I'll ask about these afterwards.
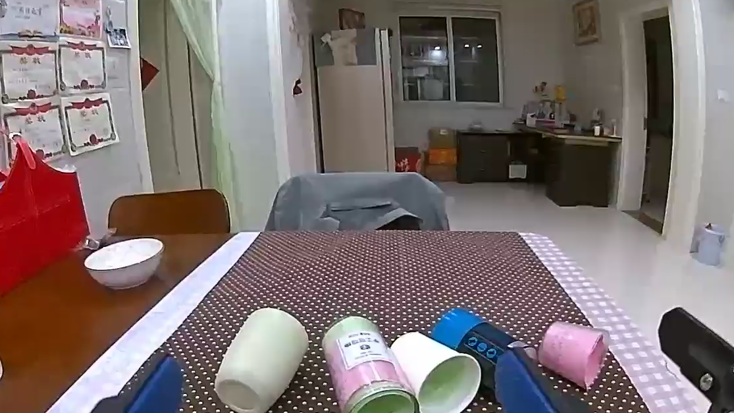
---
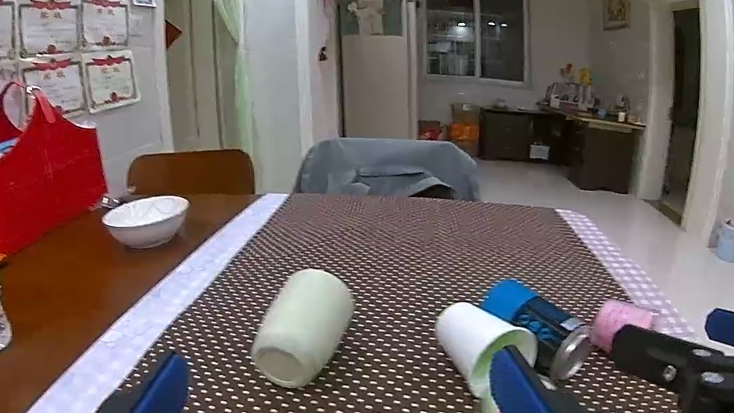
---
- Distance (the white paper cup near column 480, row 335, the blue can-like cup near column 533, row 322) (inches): 2.6
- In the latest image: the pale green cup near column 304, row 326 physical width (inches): 3.0
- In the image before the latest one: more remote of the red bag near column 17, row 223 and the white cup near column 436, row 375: red bag
